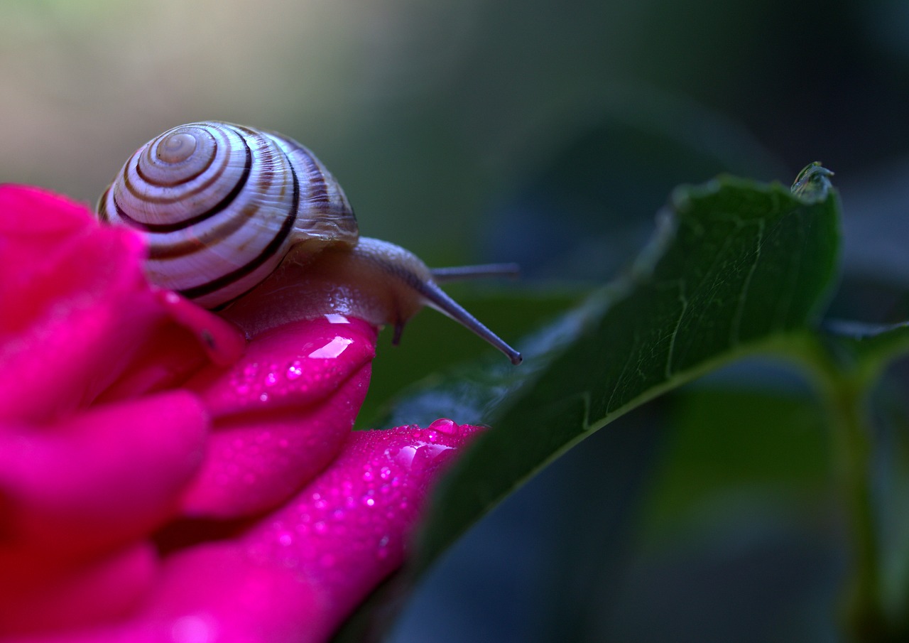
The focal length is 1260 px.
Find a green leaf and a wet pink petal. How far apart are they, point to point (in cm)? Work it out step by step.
Green leaf: at (648, 334), depth ≈ 9.6 cm
Wet pink petal: at (280, 415), depth ≈ 9.6 cm
Difference across the image ≈ 2.9 cm
Depth difference = 9.6 - 9.6 = 0.0 cm
Distance = √(difference across the image² + depth difference²) = √(2.9² + 0.0²) = 2.9 cm
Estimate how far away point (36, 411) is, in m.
0.086
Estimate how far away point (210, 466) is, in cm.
9.1
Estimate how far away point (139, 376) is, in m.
0.097
